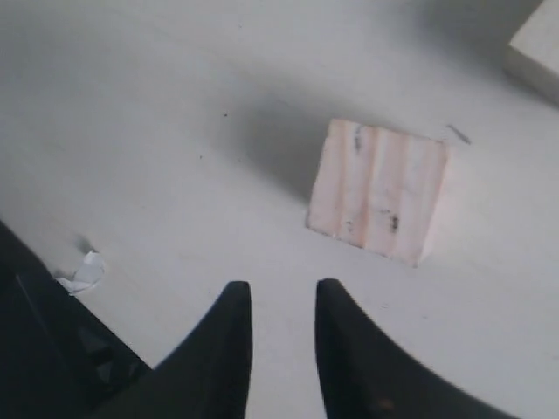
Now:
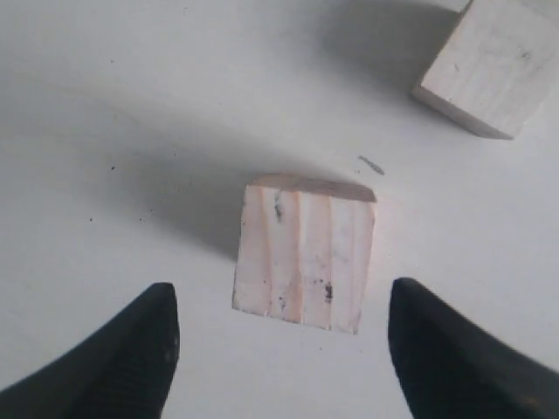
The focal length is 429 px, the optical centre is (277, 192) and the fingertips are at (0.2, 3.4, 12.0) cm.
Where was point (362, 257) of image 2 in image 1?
[430, 195]
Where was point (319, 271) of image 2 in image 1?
[387, 202]
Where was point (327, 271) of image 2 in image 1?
[395, 204]
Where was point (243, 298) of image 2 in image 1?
[315, 220]
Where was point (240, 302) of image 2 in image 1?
[313, 223]
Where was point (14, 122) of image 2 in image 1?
[157, 71]
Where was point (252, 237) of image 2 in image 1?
[331, 166]
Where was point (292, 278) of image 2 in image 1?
[361, 206]
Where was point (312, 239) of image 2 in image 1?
[385, 173]
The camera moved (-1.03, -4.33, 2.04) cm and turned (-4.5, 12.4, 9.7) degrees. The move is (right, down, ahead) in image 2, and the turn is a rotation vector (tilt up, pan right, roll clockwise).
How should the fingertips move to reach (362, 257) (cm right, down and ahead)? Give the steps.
In image 1: (430, 195)
Lens distortion: small
Corrected for the turn = (430, 195) rotated by (4.5, -12.4, -9.7) degrees = (328, 145)
Shift in y = 145 − 257 = -112 px
Pixels from centre = 145 − 192 = -47 px
Depth = (focal length × move down − pixels from centre × move ahead) / shift = (429 × (-4.33) − (-47) × 2.04) / (-112) = (-1857.57 − (-95.88)) / (-112) = -1761.69 / (-112) = 15.7 cm
Right of the camera = (x − centre x) × depth / focal length = (362 − 277) × 15.7 / 429 = 3.1 cm
Down from the camera = (y − centre y) × depth / focal length = (257 − 192) × 15.7 / 429 = 2.4 cm
Offset = (right, down, depth) − fingertips = (3.1, 2.4, 15.7) − (0.2, 3.4, 12.0) = (2.9, -1.0, 3.7) cm
Between the fingers? no
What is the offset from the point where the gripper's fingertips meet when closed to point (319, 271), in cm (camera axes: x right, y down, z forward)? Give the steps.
In image 1: (387, 202)
Lens distortion: small
Corrected for the turn = (387, 202) rotated by (4.5, -12.4, -9.7) degrees = (290, 158)
Shift in y = 158 − 271 = -113 px
Pixels from centre = 158 − 192 = -34 px
Depth = (focal length × move down − pixels from centre × move ahead) / shift = (429 × (-4.33) − (-34) × 2.04) / (-113) = (-1857.57 − (-69.36)) / (-113) = -1788.21 / (-113) = 15.8 cm
Right of the camera = (x − centre x) × depth / focal length = (319 − 277) × 15.8 / 429 = 1.5 cm
Down from the camera = (y − centre y) × depth / focal length = (271 − 192) × 15.8 / 429 = 2.9 cm
Offset = (right, down, depth) − fingertips = (1.5, 2.9, 15.8) − (0.2, 3.4, 12.0) = (1.3, -0.5, 3.8) cm
Between the fingers? no
